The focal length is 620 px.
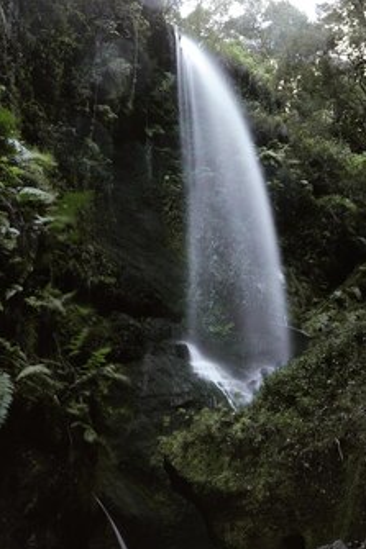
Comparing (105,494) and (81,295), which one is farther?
(81,295)

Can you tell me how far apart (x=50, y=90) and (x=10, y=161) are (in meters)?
4.60

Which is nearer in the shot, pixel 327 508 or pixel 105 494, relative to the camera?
pixel 327 508

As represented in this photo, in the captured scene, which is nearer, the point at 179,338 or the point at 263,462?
the point at 263,462

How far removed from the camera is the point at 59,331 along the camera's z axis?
30.6 feet

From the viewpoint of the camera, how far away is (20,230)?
7.95 meters

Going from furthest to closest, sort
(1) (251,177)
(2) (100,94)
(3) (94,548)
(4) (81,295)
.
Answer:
(1) (251,177), (2) (100,94), (4) (81,295), (3) (94,548)

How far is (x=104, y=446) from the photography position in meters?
9.43

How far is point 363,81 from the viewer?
12.5m

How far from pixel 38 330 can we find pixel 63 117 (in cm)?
590

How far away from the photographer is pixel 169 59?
17110 mm

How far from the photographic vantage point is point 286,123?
19.2 meters

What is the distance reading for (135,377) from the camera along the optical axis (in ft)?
38.1

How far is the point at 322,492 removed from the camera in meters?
7.27

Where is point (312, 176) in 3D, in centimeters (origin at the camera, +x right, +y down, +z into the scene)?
(396, -302, 1882)

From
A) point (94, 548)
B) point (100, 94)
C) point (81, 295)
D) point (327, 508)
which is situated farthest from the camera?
point (100, 94)

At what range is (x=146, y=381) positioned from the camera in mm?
11626

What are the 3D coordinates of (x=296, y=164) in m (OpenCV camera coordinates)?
(3.42, -3.33, 18.54)

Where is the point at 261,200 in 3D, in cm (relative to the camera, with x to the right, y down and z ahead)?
(227, -214, 1783)

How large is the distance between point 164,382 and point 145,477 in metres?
2.04

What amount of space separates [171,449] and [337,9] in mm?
9646

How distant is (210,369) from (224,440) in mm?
4166

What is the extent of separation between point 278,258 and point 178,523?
8700 millimetres
